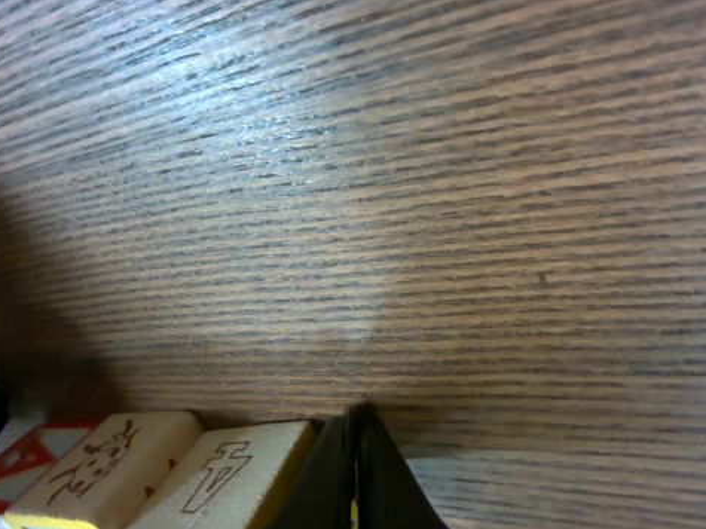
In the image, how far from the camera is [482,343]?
0.080 metres

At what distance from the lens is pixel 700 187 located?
0.196ft

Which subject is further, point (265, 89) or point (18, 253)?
point (18, 253)

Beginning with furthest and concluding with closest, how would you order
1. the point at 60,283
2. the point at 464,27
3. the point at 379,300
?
the point at 60,283 → the point at 379,300 → the point at 464,27

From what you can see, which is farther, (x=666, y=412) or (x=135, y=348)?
(x=135, y=348)

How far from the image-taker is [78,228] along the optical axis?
99mm

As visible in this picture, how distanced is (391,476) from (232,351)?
0.149 ft

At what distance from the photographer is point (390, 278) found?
0.080 meters

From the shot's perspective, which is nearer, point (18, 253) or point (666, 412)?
point (666, 412)

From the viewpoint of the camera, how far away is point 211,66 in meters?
0.074

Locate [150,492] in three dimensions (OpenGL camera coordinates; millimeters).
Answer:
(-40, -45, -96)

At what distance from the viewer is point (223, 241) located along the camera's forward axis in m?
0.088

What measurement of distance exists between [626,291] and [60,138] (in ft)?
0.331

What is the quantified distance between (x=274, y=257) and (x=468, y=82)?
4.4 cm

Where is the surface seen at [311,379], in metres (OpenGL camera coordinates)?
(-0.008, -0.023, -0.096)

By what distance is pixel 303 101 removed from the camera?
72 millimetres

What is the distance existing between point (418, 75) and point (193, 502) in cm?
8.3

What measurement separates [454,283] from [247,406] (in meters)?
0.056

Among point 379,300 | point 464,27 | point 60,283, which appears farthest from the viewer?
point 60,283

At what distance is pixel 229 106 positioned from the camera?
0.250ft

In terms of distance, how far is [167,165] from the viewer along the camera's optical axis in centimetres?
8.5

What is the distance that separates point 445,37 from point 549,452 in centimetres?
7.0

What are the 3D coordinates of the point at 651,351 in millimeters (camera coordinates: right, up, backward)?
(44, -13, -71)
